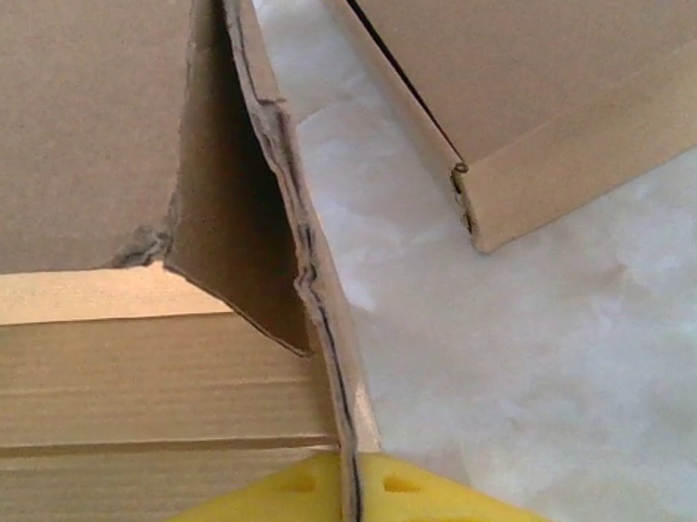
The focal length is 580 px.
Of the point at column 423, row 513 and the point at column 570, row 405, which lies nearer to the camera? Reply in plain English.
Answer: The point at column 423, row 513 is closer to the camera.
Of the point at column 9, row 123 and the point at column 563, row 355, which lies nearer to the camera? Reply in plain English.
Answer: The point at column 9, row 123 is closer to the camera.
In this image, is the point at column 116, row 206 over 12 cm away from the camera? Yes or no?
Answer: No.
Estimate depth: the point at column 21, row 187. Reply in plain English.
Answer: 8.5 cm.
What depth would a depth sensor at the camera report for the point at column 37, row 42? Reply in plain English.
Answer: I'd say 9.5 cm.
